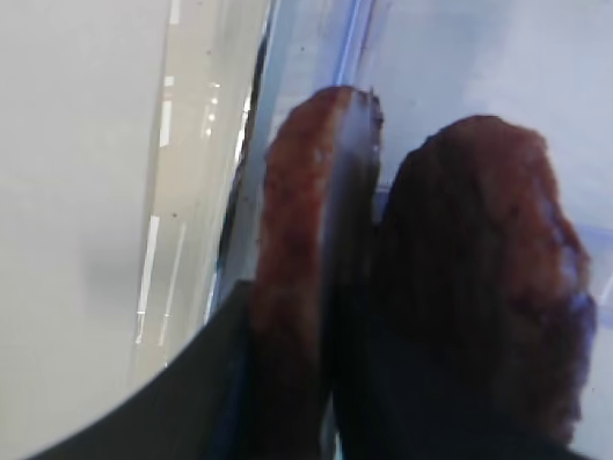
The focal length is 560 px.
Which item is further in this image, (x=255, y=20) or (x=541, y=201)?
(x=255, y=20)

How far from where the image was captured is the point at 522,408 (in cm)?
9.4

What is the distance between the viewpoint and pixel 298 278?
93 mm

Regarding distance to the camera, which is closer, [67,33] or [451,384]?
[451,384]

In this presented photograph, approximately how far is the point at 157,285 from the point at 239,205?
3.6cm

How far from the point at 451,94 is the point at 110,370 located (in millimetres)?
139

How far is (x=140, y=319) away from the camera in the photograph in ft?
0.592

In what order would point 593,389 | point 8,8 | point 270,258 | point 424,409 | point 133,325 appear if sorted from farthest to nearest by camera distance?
point 593,389, point 133,325, point 8,8, point 270,258, point 424,409

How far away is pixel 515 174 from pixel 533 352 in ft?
0.105

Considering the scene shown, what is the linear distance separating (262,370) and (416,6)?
121 mm

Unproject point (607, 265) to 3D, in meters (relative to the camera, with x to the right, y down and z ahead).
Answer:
(0.104, 0.012, 0.199)

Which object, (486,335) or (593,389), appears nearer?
(486,335)

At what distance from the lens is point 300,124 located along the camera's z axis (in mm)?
102

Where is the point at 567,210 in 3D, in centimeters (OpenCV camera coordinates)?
(8.7, -0.7, 19.1)

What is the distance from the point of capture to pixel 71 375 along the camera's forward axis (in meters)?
0.183

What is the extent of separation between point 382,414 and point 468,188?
0.055 metres

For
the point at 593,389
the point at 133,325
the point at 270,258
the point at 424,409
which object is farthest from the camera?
the point at 593,389

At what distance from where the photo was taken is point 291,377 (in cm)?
9.5

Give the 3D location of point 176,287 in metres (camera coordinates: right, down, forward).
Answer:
(-0.041, 0.018, 0.179)

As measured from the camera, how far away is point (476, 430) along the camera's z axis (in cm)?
6.7

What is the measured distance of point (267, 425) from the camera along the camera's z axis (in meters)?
0.097

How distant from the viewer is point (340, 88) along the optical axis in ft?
0.362
